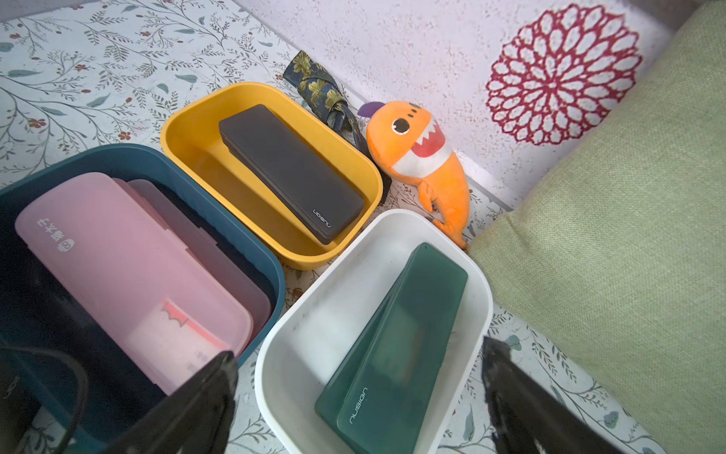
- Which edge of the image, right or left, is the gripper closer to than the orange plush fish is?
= left
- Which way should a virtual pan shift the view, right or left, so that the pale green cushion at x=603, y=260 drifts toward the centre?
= right
